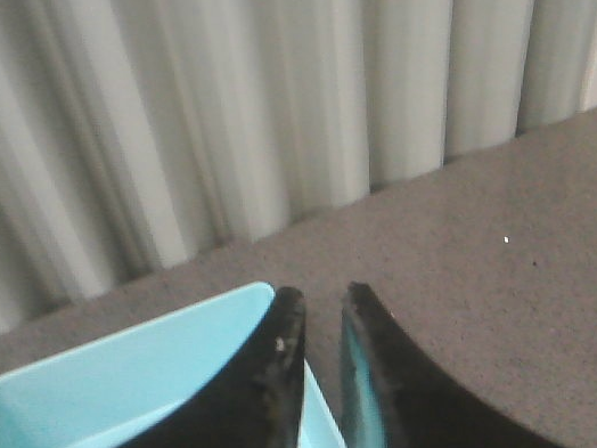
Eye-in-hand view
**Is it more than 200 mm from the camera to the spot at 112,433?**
Yes.

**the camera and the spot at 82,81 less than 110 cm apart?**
Yes.

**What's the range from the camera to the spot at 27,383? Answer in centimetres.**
47.6 cm.

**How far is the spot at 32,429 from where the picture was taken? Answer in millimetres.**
About 503 mm from the camera.

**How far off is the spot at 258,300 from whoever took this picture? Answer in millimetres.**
511 mm, roughly.

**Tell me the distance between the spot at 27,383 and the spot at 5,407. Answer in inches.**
I get 1.1 in.

